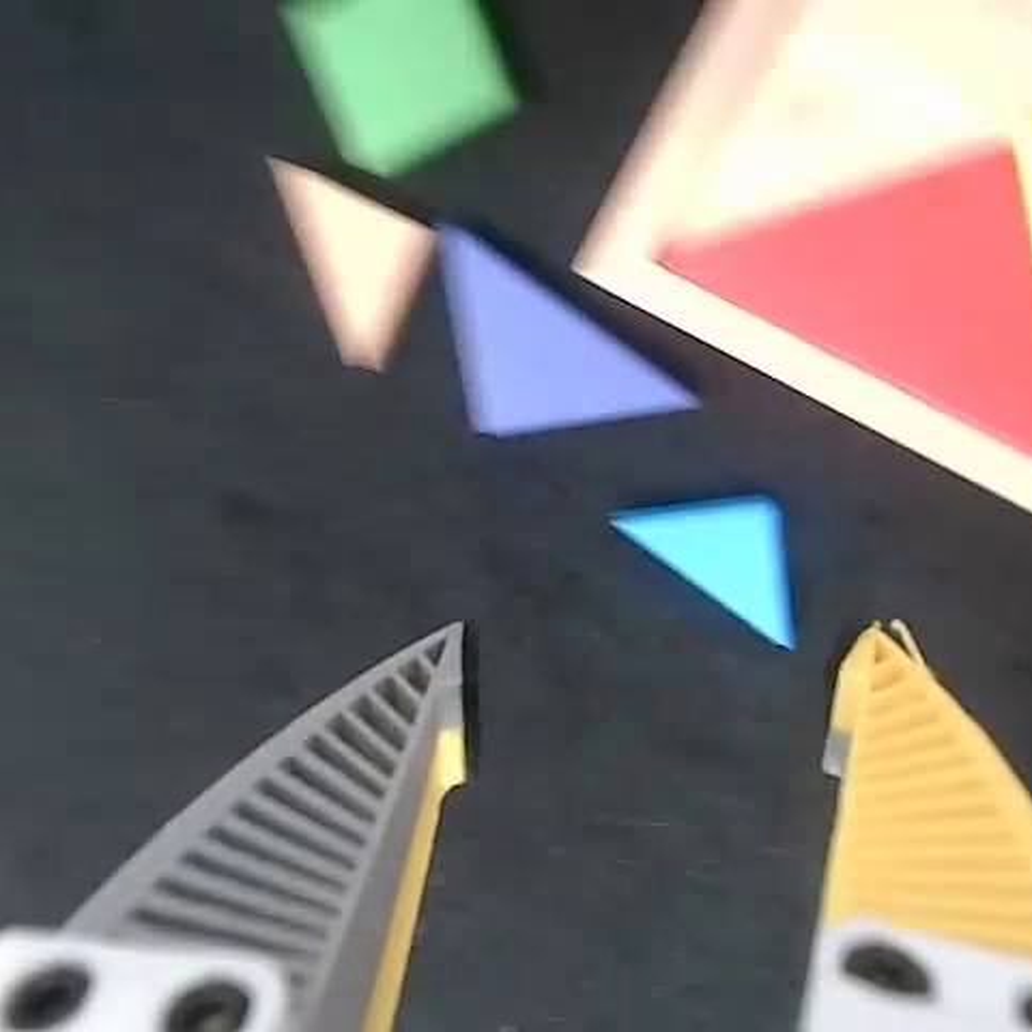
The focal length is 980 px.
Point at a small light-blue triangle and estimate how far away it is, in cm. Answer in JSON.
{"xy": [721, 560], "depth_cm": 21.7}
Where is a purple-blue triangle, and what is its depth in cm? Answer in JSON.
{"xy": [538, 342], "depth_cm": 21.3}
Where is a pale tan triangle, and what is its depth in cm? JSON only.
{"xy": [357, 259], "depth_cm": 21.7}
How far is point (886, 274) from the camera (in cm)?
19.4
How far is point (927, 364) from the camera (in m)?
0.198
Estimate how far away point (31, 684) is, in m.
0.281
